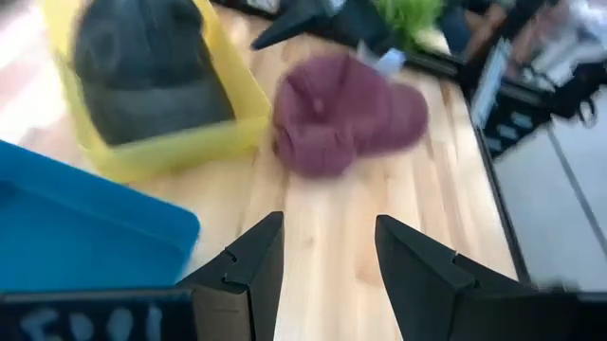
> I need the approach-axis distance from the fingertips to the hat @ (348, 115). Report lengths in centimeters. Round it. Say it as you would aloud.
thirty-four centimetres
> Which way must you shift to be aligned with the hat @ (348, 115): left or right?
right
